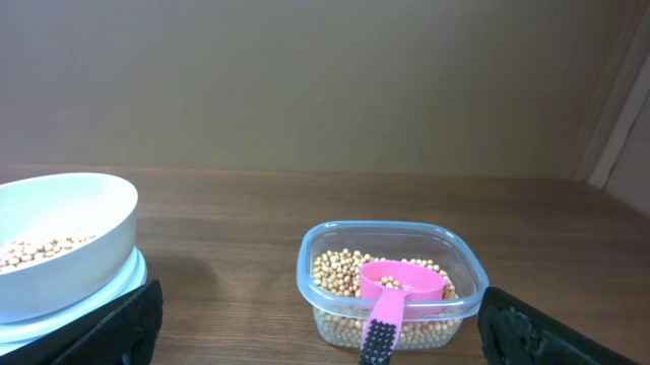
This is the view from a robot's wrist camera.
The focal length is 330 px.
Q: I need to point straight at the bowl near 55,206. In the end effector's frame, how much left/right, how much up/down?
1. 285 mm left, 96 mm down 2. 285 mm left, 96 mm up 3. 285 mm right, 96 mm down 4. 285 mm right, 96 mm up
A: 1.
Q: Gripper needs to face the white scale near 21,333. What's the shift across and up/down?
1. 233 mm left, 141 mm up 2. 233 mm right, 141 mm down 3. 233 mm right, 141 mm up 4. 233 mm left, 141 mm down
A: 4.
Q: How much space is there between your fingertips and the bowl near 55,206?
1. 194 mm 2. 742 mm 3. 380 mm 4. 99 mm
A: 3.
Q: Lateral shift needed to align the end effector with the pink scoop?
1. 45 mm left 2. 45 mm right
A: 2.
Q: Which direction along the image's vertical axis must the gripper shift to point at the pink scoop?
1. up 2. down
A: 2.
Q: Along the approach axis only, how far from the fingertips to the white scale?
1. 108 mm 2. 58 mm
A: 1.
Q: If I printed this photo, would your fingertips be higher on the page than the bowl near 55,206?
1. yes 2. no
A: 2.
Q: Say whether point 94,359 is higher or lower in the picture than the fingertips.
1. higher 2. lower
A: 2.
